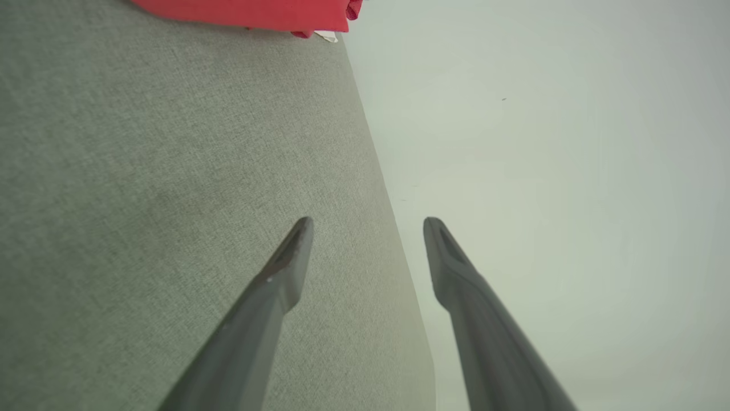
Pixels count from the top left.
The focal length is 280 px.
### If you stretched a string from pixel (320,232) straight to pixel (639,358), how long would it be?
112.1 cm

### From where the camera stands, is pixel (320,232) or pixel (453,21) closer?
Pixel (320,232)

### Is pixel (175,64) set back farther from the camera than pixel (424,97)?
No

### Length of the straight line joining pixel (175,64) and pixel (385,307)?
32.5 cm

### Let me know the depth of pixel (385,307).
36.5 cm

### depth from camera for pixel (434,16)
47.7 cm

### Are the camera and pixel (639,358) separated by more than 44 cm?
Yes

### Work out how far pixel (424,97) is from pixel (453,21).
13.3 cm

